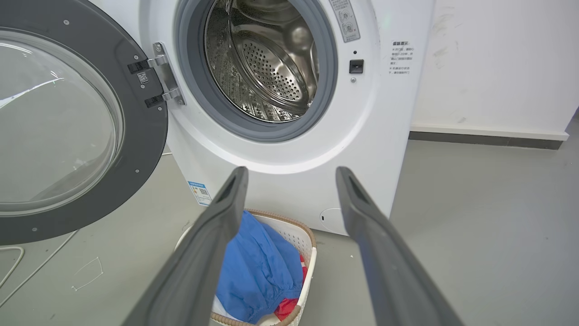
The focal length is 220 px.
Is pixel (453, 63) further away from the camera than pixel (308, 202)? True or false?
True
How far is pixel (453, 63) from pixel (54, 50)? Tell me briefly.
In the real scene, pixel (453, 63) and pixel (54, 50) are separated by 1.090 metres, point to point.
Would you say pixel (54, 50) sits under 0.2 metres away from the camera? True or false?
False
Not the pixel distance, the real one: how far is pixel (296, 146) from pixel (308, 202)? Tell me briefly.
A string stretched from pixel (296, 146) to pixel (308, 202) would measure 0.166 metres.
Taking depth into account, what's the distance between pixel (239, 24) and pixel (345, 133)? Tell me briefly.
Measured in 3D, the distance from pixel (239, 24) to pixel (345, 133) is 0.574 metres.
